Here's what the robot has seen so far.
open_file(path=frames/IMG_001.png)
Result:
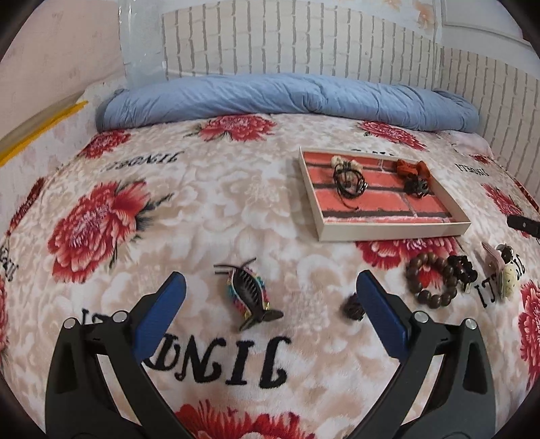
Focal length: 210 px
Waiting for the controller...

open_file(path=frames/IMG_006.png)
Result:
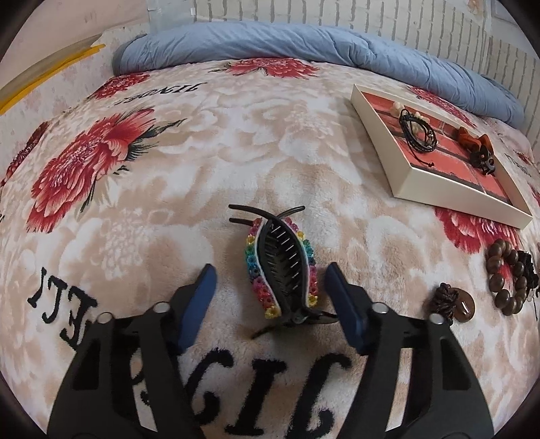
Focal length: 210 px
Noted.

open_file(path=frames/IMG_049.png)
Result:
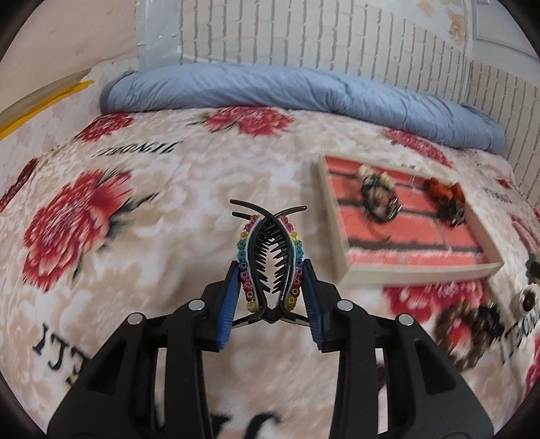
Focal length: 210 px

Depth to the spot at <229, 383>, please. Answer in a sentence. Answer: From the lens, the spot at <229, 383> is about 12.1 centimeters away.
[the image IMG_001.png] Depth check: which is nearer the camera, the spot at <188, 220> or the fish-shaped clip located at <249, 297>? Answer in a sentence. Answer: Of the spot at <188, 220> and the fish-shaped clip located at <249, 297>, the shallower in depth is the fish-shaped clip located at <249, 297>.
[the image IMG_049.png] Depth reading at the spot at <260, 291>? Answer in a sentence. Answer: The spot at <260, 291> is at a depth of 10.5 centimeters.
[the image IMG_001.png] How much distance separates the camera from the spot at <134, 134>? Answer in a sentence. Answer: Seen from the camera, the spot at <134, 134> lies at a depth of 67.8 centimeters.
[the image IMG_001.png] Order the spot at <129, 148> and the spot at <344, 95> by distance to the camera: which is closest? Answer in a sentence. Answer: Between the spot at <129, 148> and the spot at <344, 95>, the lens is nearest to the spot at <129, 148>.
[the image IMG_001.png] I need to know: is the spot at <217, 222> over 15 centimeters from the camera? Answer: Yes
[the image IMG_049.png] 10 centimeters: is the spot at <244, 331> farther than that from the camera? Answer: Yes
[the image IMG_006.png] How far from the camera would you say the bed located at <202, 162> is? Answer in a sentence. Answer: The range from the camera to the bed located at <202, 162> is 18.7 centimeters.
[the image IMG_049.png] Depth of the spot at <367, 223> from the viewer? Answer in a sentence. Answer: In camera coordinates, the spot at <367, 223> has a depth of 25.7 centimeters.
